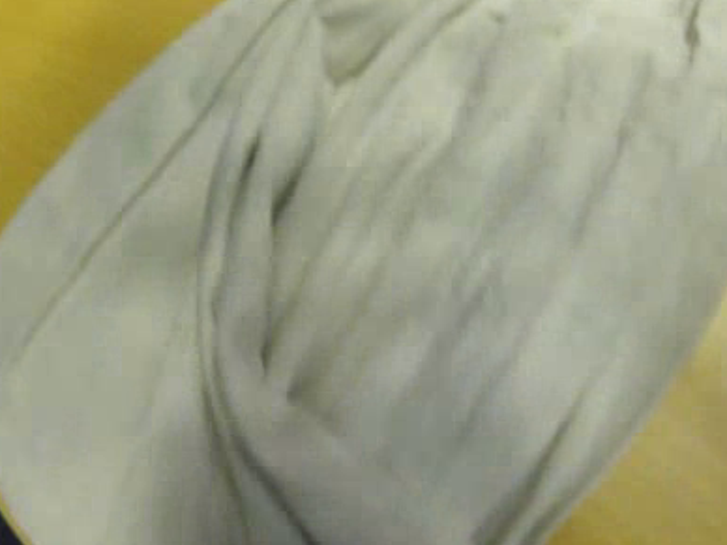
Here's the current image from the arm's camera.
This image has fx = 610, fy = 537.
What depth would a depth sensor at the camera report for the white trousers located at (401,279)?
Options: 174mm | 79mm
174mm
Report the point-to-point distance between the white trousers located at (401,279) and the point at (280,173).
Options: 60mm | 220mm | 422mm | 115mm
60mm
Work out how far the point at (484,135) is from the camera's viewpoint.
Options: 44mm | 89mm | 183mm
183mm
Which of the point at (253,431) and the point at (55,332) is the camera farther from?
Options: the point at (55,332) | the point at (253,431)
the point at (55,332)
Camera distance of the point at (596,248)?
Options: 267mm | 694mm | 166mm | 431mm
166mm
